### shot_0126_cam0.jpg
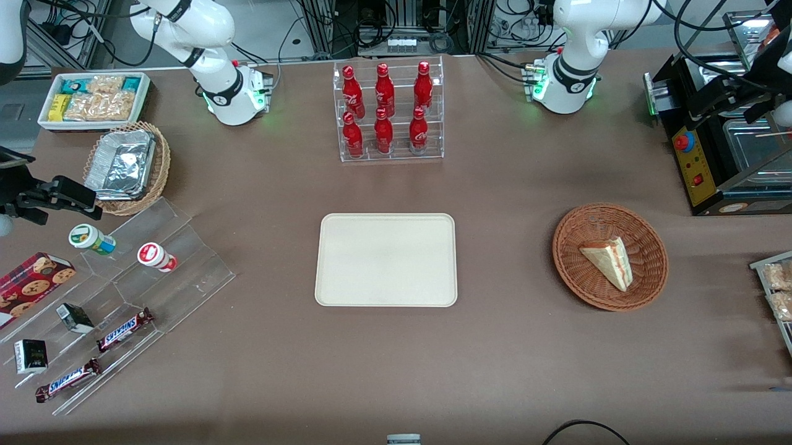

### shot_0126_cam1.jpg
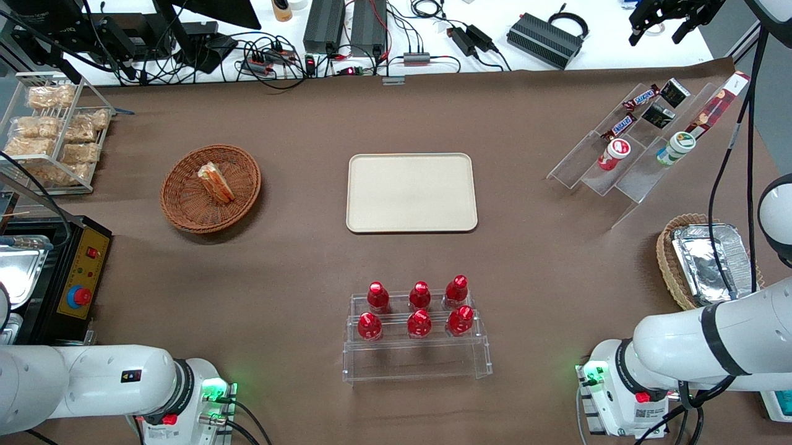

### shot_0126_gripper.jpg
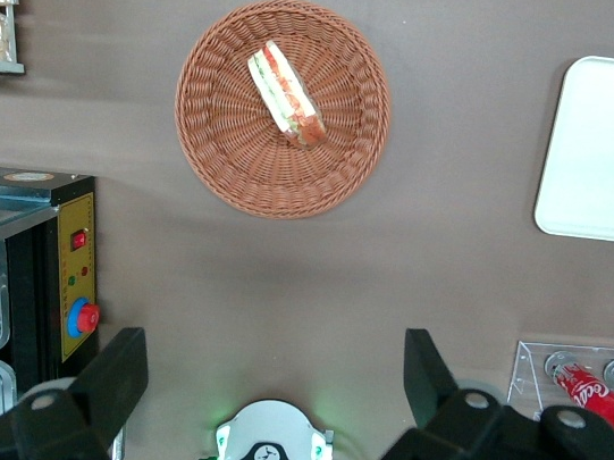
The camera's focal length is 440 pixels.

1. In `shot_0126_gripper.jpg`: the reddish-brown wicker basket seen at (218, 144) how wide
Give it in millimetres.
roughly 291 millimeters
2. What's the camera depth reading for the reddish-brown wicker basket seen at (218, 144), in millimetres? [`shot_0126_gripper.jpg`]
roughly 647 millimeters
